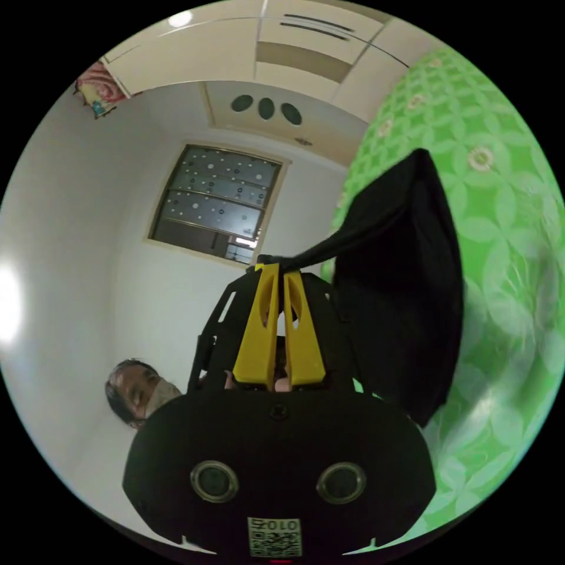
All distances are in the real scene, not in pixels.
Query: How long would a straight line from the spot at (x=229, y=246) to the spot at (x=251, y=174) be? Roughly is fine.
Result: It's about 98 centimetres.
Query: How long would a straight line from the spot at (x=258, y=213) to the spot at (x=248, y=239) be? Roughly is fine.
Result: It's about 36 centimetres.
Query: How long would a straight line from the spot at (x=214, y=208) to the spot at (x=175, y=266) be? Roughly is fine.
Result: It's about 88 centimetres.
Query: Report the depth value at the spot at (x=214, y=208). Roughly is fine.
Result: Depth: 182 centimetres.
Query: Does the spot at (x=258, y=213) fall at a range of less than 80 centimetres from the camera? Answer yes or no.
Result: No
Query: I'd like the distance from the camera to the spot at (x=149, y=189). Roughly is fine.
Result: Roughly 157 centimetres from the viewpoint.
